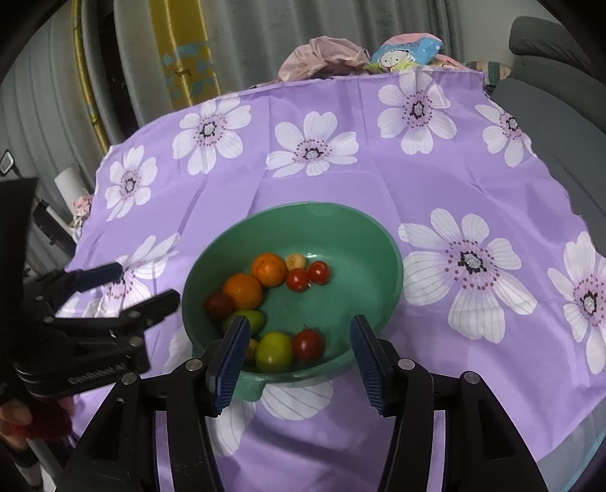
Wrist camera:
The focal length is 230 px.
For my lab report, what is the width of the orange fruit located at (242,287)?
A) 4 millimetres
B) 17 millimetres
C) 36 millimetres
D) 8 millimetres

C

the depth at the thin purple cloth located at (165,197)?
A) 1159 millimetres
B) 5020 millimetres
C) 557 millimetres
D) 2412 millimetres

C

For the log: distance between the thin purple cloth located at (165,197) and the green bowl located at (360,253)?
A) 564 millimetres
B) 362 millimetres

A

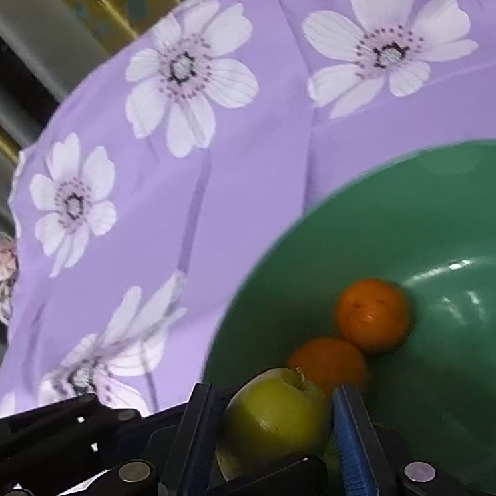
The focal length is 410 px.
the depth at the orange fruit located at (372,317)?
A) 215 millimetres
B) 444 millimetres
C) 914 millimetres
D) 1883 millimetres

A

